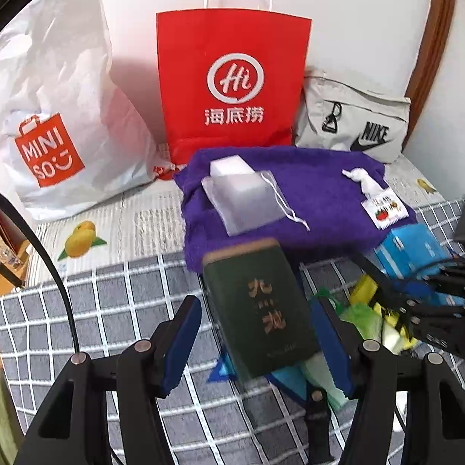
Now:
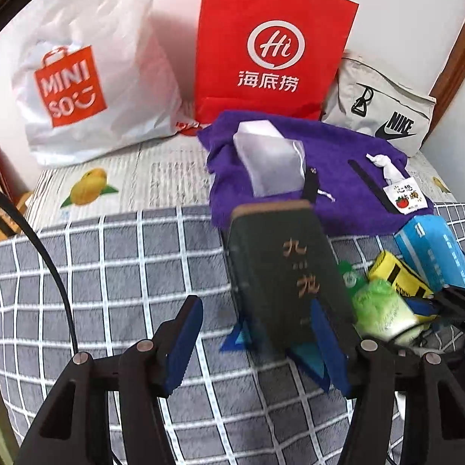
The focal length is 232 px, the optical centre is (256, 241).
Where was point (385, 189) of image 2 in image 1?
[363, 204]
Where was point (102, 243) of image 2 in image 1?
[96, 294]
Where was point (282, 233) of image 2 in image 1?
[248, 274]
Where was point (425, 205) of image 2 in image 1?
[406, 213]
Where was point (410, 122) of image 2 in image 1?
[385, 128]
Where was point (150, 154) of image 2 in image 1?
[133, 202]
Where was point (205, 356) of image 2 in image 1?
[194, 388]
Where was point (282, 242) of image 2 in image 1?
[247, 283]
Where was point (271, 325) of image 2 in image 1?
[241, 360]
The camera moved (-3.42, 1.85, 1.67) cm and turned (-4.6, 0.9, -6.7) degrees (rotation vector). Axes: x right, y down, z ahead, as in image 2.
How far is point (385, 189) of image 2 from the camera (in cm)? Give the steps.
Match in image 1: (363, 204)
Lens distortion: too large to triangulate
Estimated depth ~ 34.8 cm
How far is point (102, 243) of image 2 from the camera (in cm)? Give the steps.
Match in image 1: (96, 294)
Lens distortion: too large to triangulate
Estimated depth ~ 19.6 cm
